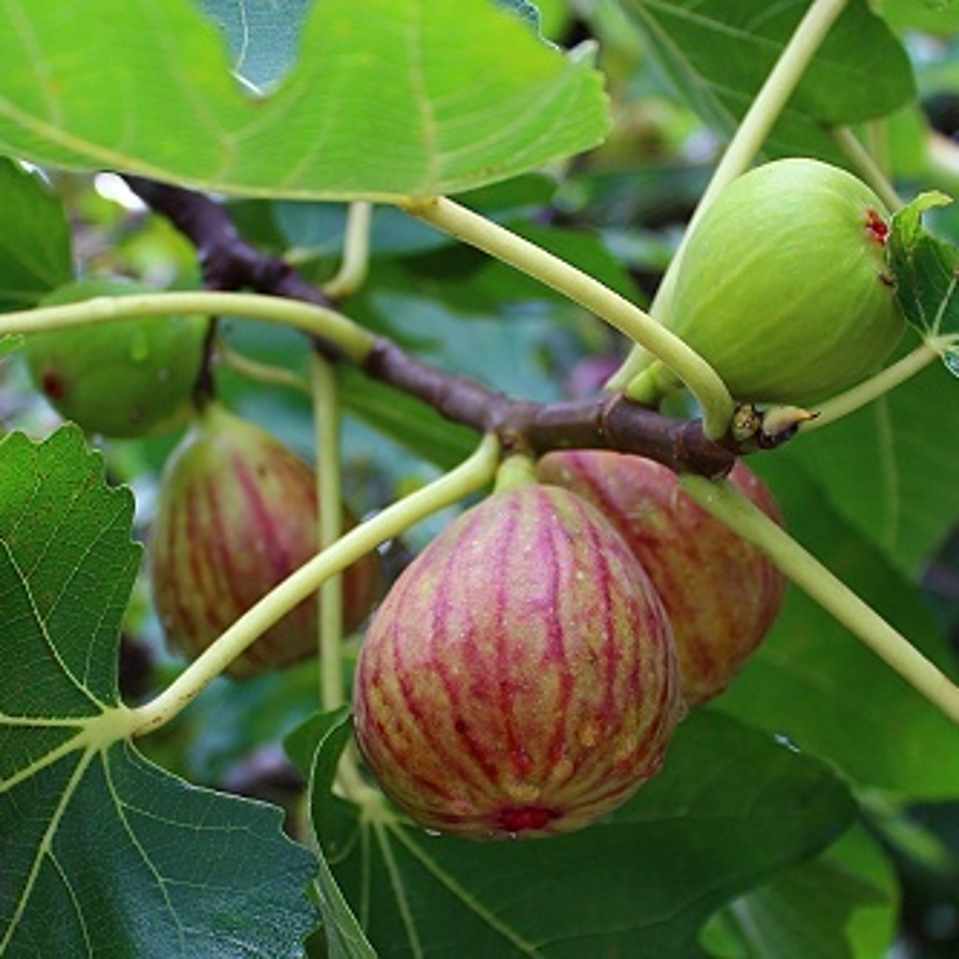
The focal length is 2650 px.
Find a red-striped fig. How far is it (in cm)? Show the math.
Pixel: (516, 672)
Opposite edges: (459, 833), (580, 499)
Size in pixels = √((580 - 459)² + (833 - 499)²) = 355 px
Physical size ≈ 4.7 cm
Distance = focal length · physical size / size in pixels = 2650 · 4.7 / 355 = 35.1 cm
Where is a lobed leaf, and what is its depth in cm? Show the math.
Pixel: (588, 868)
Opposite edges: (323, 902), (853, 810)
Size in pixels = √((853 - 323)² + (902 - 810)²) = 538 px
Physical size ≈ 8.6 cm
Distance = focal length · physical size / size in pixels = 2650 · 8.6 / 538 = 42.4 cm
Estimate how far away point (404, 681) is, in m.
0.352
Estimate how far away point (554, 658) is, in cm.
34.5
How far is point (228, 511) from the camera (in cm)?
45.3
